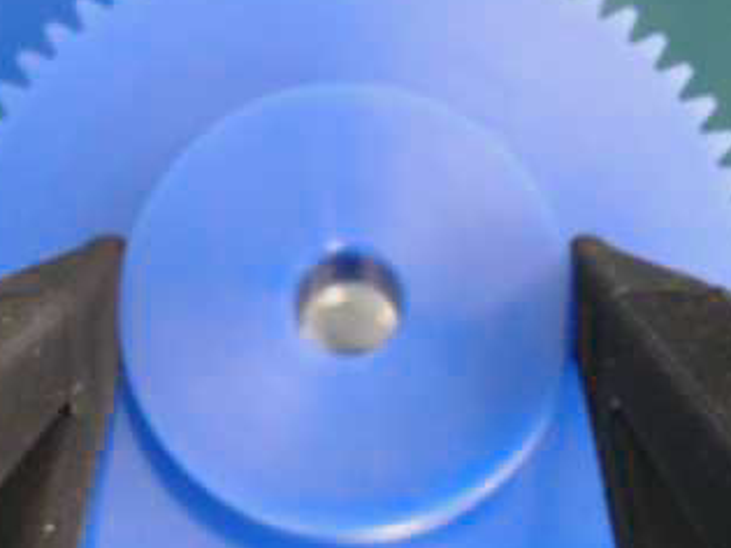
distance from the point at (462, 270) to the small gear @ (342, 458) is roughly 0.02 m
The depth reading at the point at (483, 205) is 0.15 m.
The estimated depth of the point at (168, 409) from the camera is 0.14 m.
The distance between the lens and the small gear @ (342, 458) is 0.14 m.
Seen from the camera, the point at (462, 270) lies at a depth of 0.14 m.
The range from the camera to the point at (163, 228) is 0.14 m.
